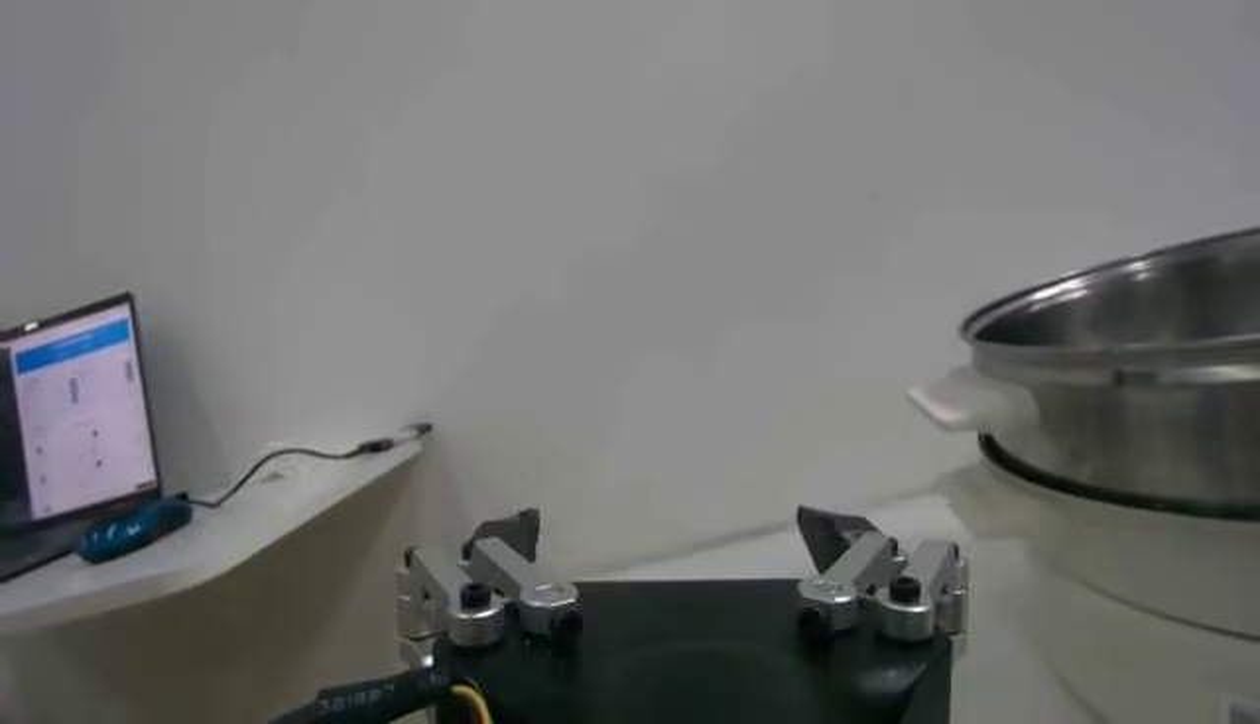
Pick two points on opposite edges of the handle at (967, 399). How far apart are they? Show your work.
Real size ≈ 6.8 cm
Edges: (910, 399), (1032, 399)
Size in pixels = 1032 − 910 = 122 px
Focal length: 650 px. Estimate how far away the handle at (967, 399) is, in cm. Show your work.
Distance from the camera = focal length × real size / size in pixels = 650 × 6.8 / 122 = 36.2 cm
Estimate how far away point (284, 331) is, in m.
0.744
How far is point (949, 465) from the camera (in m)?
0.688
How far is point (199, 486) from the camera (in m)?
0.786
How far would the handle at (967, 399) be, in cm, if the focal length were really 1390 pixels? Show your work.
Distance from the camera = focal length × real size / size in pixels = 1390 × 6.8 / 122 = 77.5 cm
